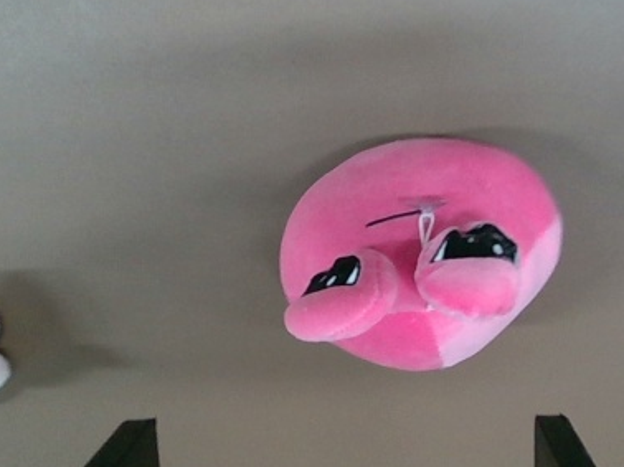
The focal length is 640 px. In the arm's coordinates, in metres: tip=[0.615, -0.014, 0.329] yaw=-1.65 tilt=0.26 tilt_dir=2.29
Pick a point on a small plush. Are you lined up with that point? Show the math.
Small plush: pixel (421, 243)
Going straight down, the gripper lands at: (436, 185)
Offset right in the picture ≈ -0.004 m
Offset up in the picture ≈ -0.023 m
Picture right, in the arm's axes = (cos(yaw), sin(yaw)) = (cos(-1.65), sin(-1.65)) = (-0.079, -0.997)
Picture up, in the arm's axes = (-sin(yaw), cos(yaw)) = (0.997, -0.079)
Move = offset right × picture right + offset up × picture up = -0.004 × (-0.079, -0.997) + (-0.023) × (0.997, -0.079) = (-0.023, 0.006) m
Goal = tip + move = (0.615, -0.014) + (-0.023, 0.006) = (0.592, -0.008) m
Length of the move = √((-0.023)² + 0.006²) = 0.024 m
Lined up (within 0.02 m)? 0.024 ≥ 0.02, so no
